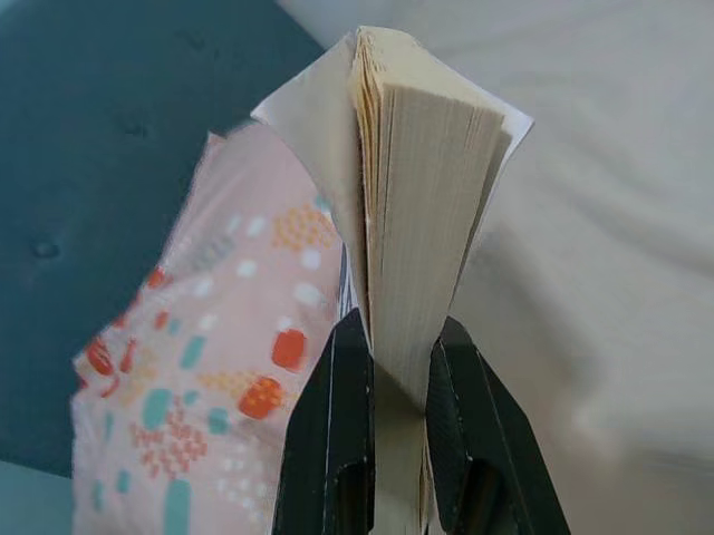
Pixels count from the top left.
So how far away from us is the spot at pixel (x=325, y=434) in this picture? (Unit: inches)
That's 2.8 inches.
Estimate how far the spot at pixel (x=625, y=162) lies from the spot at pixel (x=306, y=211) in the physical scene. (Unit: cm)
It's about 27.5 centimetres.
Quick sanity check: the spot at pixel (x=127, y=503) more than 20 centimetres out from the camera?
Yes.
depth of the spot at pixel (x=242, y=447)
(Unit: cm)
Its depth is about 32.1 centimetres.
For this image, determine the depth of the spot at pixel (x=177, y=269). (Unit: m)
Around 0.489 metres.
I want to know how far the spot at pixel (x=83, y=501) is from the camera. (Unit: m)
I'd estimate 0.362 metres.
